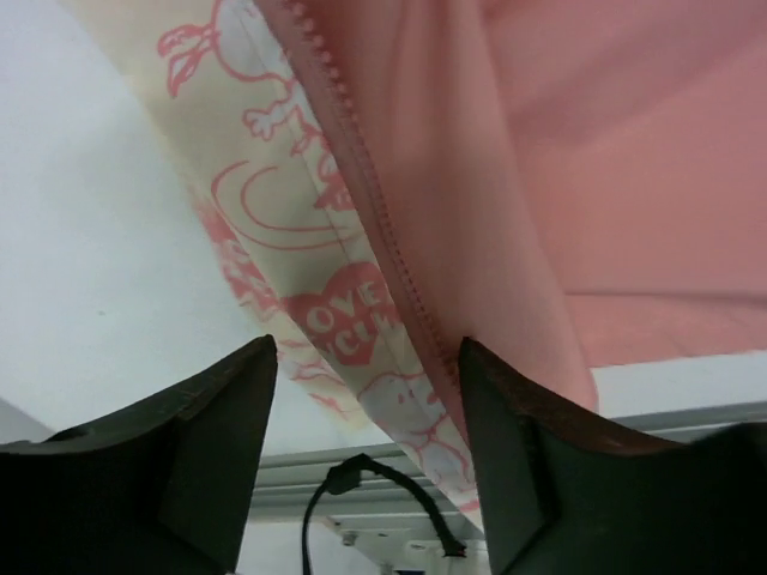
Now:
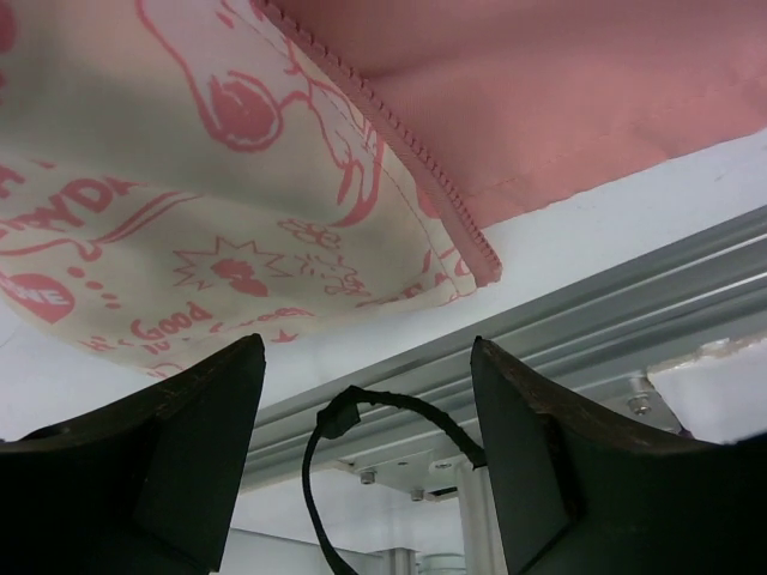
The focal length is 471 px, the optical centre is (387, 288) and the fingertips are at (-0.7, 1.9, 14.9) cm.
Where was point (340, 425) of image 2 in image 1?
[344, 484]
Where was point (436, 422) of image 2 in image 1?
[423, 504]
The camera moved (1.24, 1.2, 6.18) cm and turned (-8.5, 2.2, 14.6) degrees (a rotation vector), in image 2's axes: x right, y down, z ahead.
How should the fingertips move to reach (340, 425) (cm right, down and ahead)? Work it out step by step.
In image 1: (344, 484)
Lens distortion: small
With the camera's turn undone = (344, 484) rotated by (8.5, -2.2, -14.6) degrees = (368, 414)
Shift in x = 368 - 340 = 28 px
Pixels from centre = 368 - 387 = -19 px
Depth = (focal length × move right - pixels from centre × move ahead) / shift = (471 × 1.24 - (-19) × 6.18) / 28 = (584.04 - (-117.42)) / 28 = 701.46 / 28 = 25.1 cm
Right of the camera = (x - centre x) × depth / focal length = (340 - 387) × 25.1 / 471 = -2.5 cm
Down from the camera = (y - centre y) × depth / focal length = (425 - 288) × 25.1 / 471 = 7.3 cm
Offset = (right, down, depth) - fingertips = (-2.5, 7.3, 25.1) - (-0.7, 1.9, 14.9) = (-1.8, 5.4, 10.2) cm
Would closing now pinch that exact spot? no
